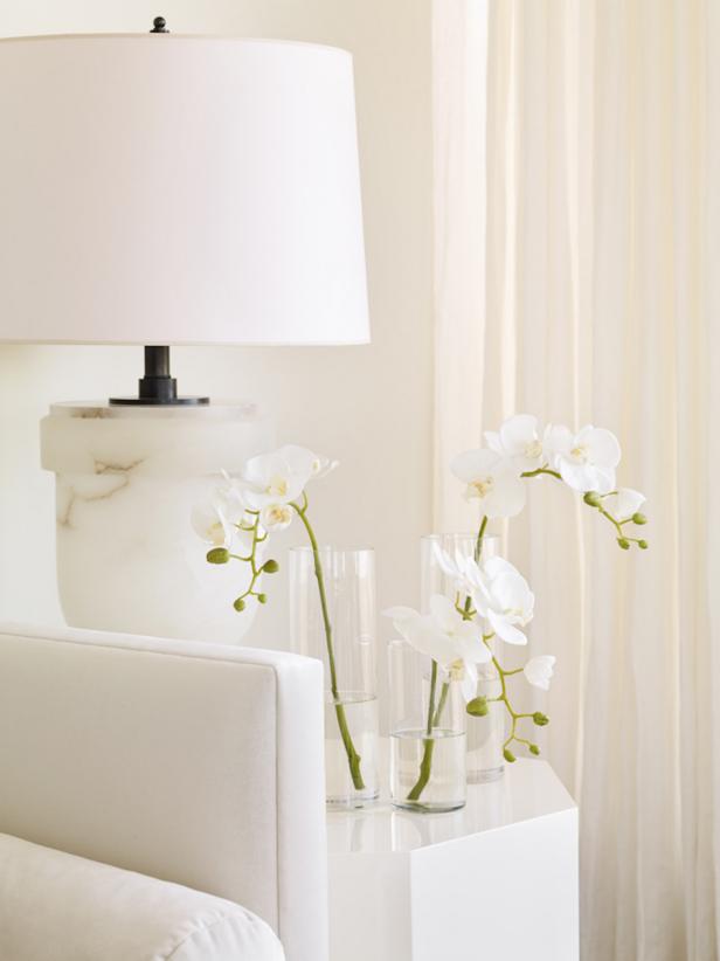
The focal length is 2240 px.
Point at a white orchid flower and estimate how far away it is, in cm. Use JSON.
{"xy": [444, 640], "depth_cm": 208.7}
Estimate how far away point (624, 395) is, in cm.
259.8
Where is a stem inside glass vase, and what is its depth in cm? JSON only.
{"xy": [332, 656], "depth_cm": 223.6}
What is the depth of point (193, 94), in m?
2.18
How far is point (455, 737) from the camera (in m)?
2.20
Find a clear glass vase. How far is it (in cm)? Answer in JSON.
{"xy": [344, 661], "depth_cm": 224.4}
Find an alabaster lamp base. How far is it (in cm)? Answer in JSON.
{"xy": [146, 514], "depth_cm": 228.9}
